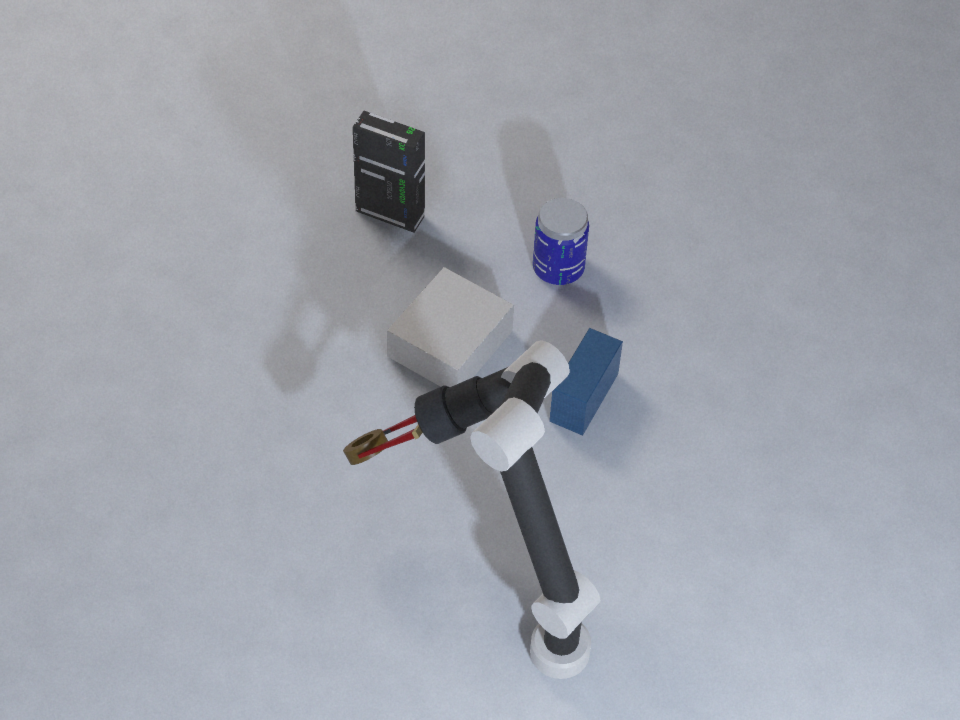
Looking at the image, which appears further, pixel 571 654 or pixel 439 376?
pixel 439 376

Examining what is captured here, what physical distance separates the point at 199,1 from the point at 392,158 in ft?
1.900

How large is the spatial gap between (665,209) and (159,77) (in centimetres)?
80.7

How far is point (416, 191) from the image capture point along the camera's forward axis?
9.229 feet

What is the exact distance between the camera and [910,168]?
297.8 centimetres

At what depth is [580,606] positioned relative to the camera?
2352 mm

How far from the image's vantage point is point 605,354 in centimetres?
265.8

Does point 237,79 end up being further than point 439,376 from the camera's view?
Yes

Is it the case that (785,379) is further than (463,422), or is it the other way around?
(785,379)

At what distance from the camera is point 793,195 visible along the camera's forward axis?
294.0 centimetres

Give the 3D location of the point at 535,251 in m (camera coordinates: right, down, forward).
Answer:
(0.078, -0.153, 2.799)

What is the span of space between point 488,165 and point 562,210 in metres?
0.238

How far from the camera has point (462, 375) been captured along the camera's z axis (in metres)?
2.682

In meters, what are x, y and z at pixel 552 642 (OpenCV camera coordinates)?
(0.088, 0.344, 2.416)

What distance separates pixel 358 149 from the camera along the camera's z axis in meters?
2.786

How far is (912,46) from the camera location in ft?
10.282

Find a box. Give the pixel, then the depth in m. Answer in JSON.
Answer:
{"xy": [389, 171], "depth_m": 2.794}

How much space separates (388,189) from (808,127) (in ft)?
2.202
